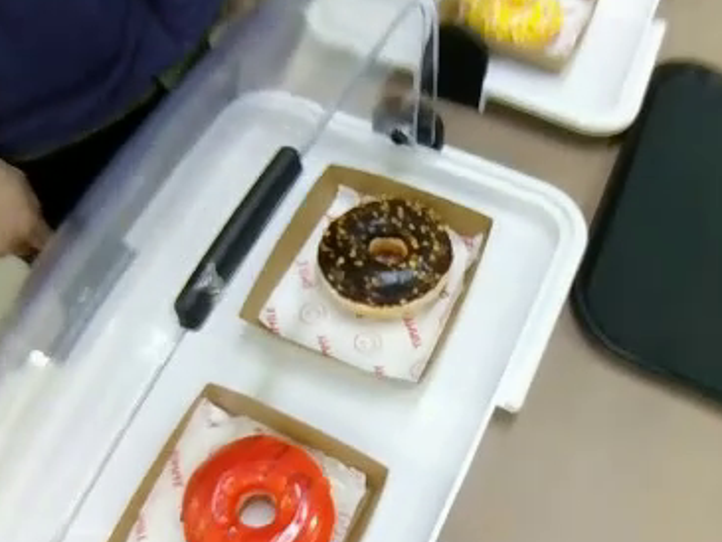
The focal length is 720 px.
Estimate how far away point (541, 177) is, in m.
0.552
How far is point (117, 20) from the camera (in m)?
0.519
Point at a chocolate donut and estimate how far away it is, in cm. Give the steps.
Location: (382, 258)
Endpoints: (332, 293), (439, 222)
Apparent span = sqrt((439 - 332)**2 + (293 - 222)**2) = 128 px
Physical span ~ 9.0 cm
Depth = focal length * physical span / apparent span = 720 * 9.0 / 128 = 50.6 cm
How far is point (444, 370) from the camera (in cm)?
47.7
